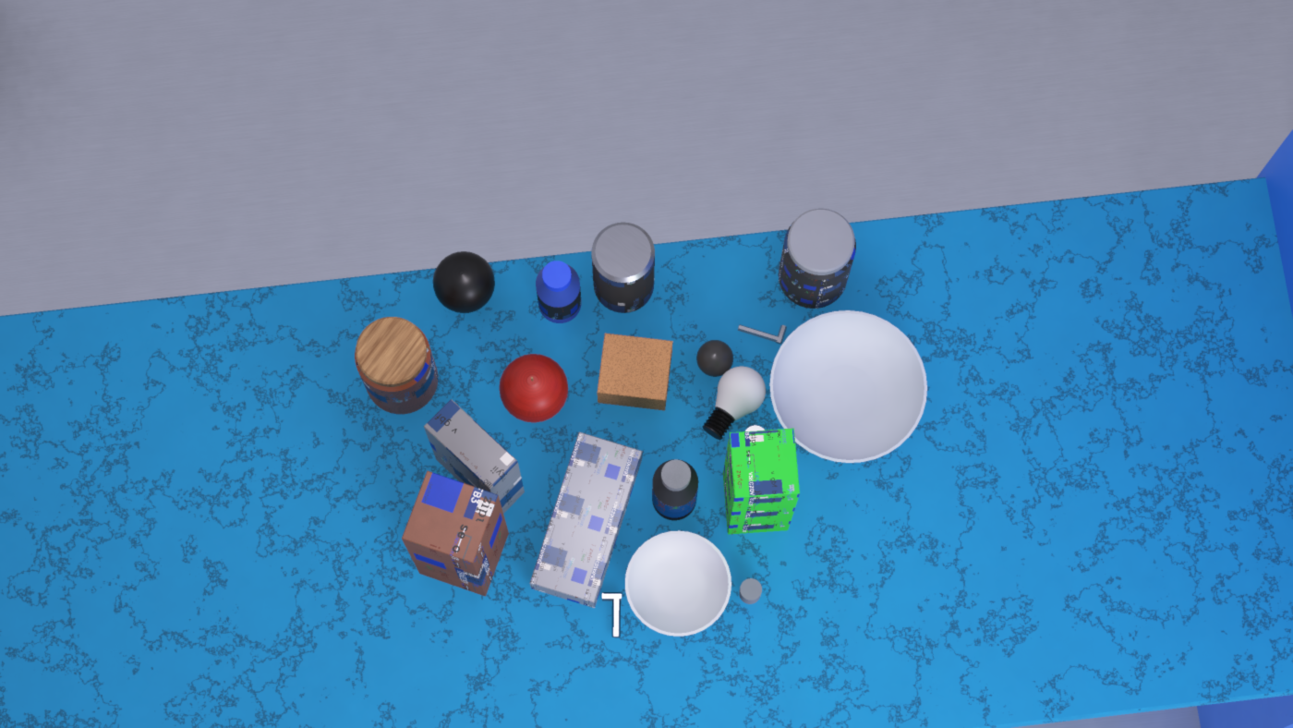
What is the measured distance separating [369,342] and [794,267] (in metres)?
0.447

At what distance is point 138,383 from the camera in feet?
8.424

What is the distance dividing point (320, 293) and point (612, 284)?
338mm

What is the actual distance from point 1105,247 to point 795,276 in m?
0.364

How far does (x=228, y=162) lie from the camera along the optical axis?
11.138ft

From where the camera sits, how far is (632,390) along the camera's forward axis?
251.9 cm

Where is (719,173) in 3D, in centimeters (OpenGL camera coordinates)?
(10.5, 27.2, -339.3)

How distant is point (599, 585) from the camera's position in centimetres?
247.9

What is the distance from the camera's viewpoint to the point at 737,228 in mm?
3372

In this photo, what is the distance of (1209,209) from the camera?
2623 mm

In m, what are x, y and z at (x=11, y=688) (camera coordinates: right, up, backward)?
(-0.662, -0.338, -2.483)

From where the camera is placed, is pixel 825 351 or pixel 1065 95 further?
pixel 1065 95

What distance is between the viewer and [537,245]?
11.038 ft

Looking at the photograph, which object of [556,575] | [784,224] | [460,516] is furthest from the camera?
[784,224]

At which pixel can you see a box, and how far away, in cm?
(760, 480), 234.5 cm

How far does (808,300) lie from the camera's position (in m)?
2.559

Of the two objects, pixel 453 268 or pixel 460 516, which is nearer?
pixel 460 516

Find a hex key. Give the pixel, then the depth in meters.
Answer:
(765, 334), 2.578 meters

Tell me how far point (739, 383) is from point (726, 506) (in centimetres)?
13.0
